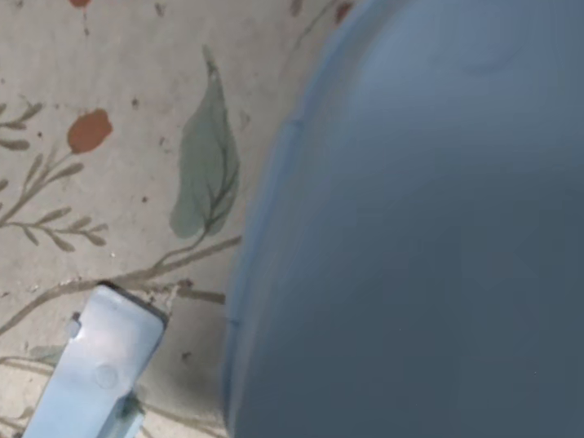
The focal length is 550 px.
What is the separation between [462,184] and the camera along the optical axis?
7.3 centimetres

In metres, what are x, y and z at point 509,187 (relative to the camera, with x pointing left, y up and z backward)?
(-0.023, 0.003, -0.073)

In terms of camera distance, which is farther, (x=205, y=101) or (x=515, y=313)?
(x=205, y=101)

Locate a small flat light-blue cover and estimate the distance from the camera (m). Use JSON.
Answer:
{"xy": [85, 401], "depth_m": 0.117}

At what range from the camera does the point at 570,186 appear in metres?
0.074

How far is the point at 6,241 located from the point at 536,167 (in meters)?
0.094

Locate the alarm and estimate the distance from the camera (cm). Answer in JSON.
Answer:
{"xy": [508, 291], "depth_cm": 7.6}

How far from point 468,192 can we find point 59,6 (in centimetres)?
7.7

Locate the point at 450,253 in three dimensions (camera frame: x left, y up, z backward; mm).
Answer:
(-17, -4, -74)

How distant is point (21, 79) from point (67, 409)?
7.0 cm

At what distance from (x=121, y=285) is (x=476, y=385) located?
0.067m

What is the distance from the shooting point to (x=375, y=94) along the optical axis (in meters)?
0.069

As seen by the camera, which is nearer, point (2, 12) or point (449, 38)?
point (449, 38)

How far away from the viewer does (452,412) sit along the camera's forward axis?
79mm

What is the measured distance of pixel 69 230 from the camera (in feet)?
0.356

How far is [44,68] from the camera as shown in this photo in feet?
0.331

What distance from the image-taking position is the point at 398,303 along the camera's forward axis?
7.5 centimetres

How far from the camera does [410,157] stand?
71 mm
